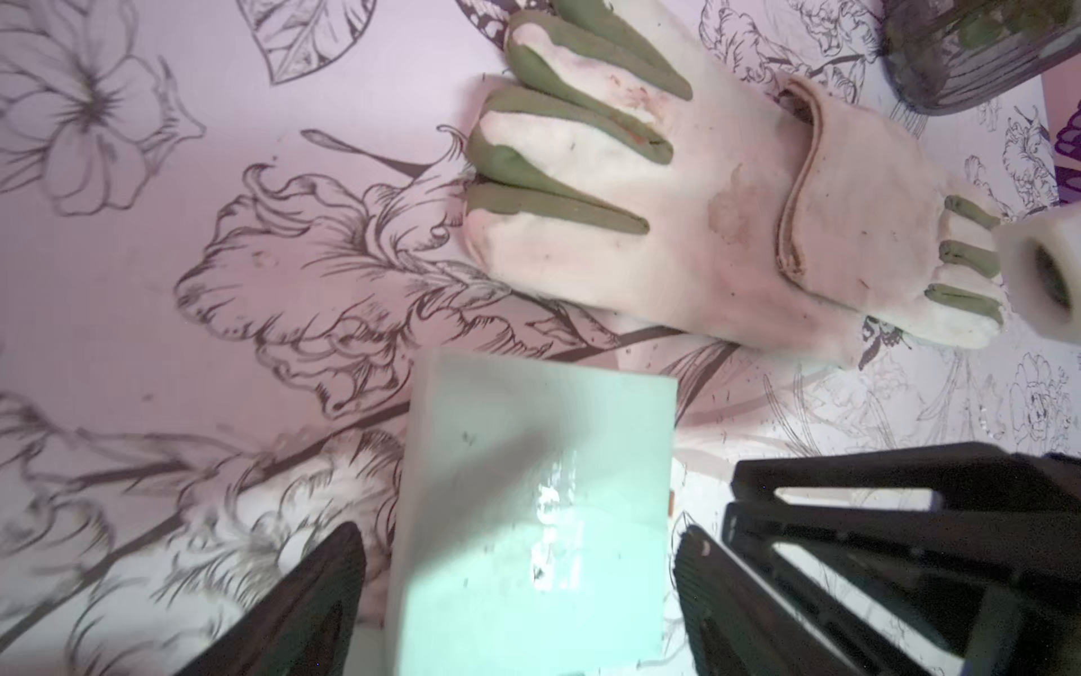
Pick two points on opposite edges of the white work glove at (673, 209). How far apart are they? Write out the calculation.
Physical size ≈ 13.0 cm
Edge pixels: (646, 318), (713, 58)
Apparent size = √((713 - 646)² + (318 - 58)²) = 268 px
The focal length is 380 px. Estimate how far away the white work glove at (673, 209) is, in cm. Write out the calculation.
Distance from the camera = focal length · physical size / apparent size = 380 · 13.0 / 268 = 18.4 cm
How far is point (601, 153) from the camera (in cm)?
15.8
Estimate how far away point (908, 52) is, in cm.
26.4
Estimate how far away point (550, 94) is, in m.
0.151
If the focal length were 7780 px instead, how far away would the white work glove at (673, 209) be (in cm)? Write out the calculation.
Distance from the camera = focal length · physical size / apparent size = 7780 · 13.0 / 268 = 377.4 cm
